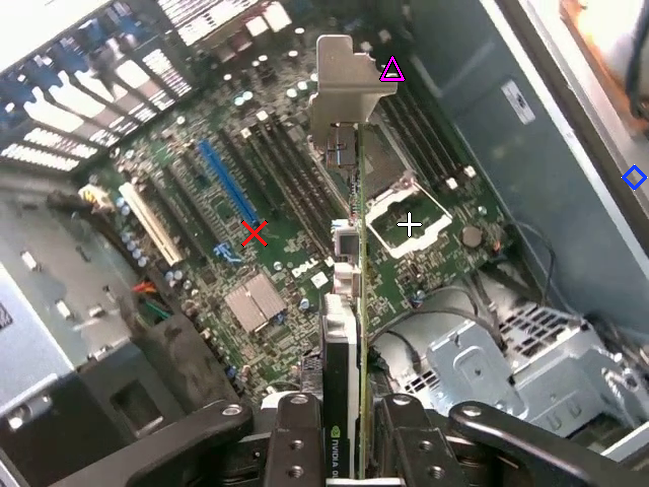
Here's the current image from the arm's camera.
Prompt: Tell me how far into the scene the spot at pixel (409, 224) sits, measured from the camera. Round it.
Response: about 39 cm

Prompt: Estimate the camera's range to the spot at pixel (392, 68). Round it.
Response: about 38 cm

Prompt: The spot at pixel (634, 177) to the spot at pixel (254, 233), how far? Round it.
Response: about 40 cm

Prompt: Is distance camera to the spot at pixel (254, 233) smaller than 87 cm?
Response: yes

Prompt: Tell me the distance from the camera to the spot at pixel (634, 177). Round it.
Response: about 42 cm

